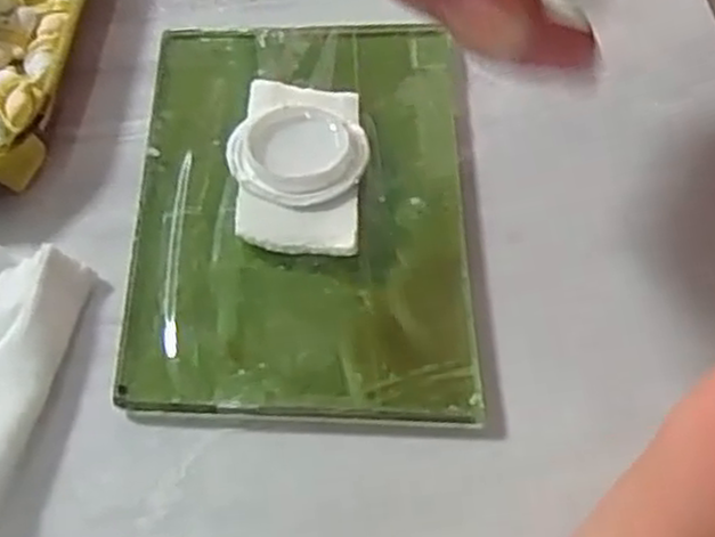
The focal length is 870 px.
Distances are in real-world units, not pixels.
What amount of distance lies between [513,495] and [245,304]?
59 mm

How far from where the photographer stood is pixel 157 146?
0.613 ft

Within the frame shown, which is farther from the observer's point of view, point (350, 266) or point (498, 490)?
point (350, 266)

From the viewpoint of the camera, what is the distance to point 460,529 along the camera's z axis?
141 mm

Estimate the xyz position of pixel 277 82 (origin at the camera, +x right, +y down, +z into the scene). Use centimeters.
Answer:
(-1.8, -4.2, 19.4)

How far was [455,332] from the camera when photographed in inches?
6.26

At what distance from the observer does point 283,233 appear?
16.9 cm

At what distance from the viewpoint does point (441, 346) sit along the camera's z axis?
157 mm

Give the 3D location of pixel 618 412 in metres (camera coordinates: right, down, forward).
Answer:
(0.046, 0.025, 0.153)

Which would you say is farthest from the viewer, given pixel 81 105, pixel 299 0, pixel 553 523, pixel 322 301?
pixel 299 0

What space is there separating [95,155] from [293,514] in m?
0.094

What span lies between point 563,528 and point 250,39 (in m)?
0.133

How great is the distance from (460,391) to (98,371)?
2.59 inches

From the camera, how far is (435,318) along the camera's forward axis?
0.160 metres

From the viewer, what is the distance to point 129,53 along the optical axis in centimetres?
21.2

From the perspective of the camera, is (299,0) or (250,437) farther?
(299,0)

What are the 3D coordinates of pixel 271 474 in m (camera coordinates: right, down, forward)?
(-0.014, 0.035, 0.147)

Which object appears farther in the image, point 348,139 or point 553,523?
point 348,139

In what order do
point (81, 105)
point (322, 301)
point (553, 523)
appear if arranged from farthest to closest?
point (81, 105), point (322, 301), point (553, 523)

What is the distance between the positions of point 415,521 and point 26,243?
9.6 cm

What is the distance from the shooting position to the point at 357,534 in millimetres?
141

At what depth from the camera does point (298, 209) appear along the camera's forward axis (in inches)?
6.78

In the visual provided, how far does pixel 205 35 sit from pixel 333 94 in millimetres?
40
